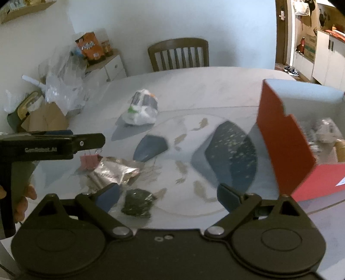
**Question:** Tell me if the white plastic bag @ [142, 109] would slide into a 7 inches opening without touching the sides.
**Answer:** yes

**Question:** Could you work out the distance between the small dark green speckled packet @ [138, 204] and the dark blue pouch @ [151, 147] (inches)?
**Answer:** 6 inches

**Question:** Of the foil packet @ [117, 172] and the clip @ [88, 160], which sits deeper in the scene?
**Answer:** the clip

